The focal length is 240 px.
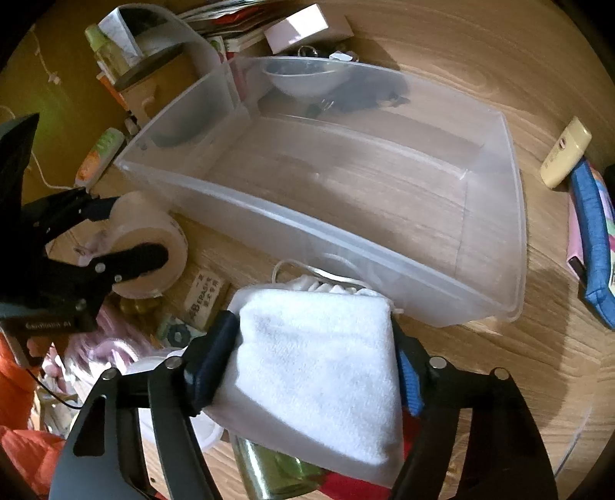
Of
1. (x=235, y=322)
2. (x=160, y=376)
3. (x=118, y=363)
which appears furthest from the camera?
(x=118, y=363)

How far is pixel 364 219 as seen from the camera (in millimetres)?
169

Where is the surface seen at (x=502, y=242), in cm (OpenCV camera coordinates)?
(15.4, -1.1, 13.7)

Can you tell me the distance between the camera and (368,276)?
0.367 feet

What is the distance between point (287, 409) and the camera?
2.71 inches

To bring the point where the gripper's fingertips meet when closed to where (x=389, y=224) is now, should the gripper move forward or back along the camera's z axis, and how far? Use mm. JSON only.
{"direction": "forward", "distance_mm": 36}

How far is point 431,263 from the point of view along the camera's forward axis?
15.0 cm

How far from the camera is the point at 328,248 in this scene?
0.099 m

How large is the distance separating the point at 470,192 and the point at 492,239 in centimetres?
4.6

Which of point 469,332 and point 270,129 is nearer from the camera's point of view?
point 469,332

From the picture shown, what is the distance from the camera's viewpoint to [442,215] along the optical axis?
0.533 ft

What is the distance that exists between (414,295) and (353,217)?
3.34 inches

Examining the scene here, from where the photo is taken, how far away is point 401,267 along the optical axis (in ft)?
0.256

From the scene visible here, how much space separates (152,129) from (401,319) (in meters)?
0.229

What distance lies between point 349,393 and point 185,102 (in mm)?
230

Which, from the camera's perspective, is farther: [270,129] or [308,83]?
[270,129]

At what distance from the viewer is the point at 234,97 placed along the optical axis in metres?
0.199

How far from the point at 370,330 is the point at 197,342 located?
0.069 metres

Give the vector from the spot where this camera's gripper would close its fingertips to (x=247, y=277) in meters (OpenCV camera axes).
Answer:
(-0.041, -0.022, 0.033)

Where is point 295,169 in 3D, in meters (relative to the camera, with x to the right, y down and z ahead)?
(-0.007, -0.075, 0.196)

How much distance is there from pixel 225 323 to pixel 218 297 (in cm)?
5.9

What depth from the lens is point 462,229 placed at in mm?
155

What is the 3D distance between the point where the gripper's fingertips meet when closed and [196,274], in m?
0.094

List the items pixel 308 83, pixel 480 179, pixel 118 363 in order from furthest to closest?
pixel 308 83 > pixel 480 179 > pixel 118 363

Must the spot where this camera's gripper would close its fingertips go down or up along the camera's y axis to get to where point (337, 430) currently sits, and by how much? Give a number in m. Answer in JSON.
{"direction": "down", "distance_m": 0.021}

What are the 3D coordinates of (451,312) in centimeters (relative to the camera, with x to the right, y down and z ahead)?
(7.2, 2.7, 9.8)
